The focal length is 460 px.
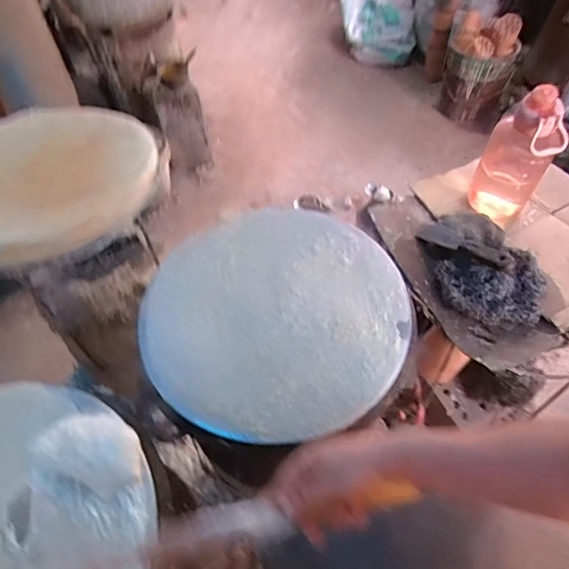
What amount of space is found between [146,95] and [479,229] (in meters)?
1.707

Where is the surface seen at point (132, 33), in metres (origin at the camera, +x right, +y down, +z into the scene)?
(-0.649, -1.074, 1.950)

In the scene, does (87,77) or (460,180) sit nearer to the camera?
(460,180)

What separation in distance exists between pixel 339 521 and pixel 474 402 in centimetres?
69.5

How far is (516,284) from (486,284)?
52mm

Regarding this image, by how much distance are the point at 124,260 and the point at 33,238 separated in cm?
27.8

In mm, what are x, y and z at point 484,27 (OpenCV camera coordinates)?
(935, -1199, 2128)

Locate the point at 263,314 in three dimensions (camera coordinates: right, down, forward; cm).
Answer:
(-2.9, 4.2, 63.0)

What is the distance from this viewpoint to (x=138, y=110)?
6.921 feet

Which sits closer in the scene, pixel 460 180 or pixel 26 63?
pixel 460 180

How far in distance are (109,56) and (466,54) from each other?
1.631 meters

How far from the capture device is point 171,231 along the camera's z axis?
2.000 m

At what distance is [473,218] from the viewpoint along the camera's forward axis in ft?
2.759

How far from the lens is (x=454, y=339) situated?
0.736m

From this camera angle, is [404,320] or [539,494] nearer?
[539,494]

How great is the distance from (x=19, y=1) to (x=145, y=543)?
5.348 feet

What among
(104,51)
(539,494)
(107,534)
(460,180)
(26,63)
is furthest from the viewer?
(104,51)

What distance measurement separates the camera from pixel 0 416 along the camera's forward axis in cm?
54.2

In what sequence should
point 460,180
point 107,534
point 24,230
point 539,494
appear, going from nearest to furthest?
1. point 539,494
2. point 107,534
3. point 24,230
4. point 460,180

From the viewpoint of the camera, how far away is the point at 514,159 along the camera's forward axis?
81.6 centimetres

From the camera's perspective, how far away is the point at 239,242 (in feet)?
2.358

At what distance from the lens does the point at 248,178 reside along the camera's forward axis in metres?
2.216

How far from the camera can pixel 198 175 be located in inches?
84.27
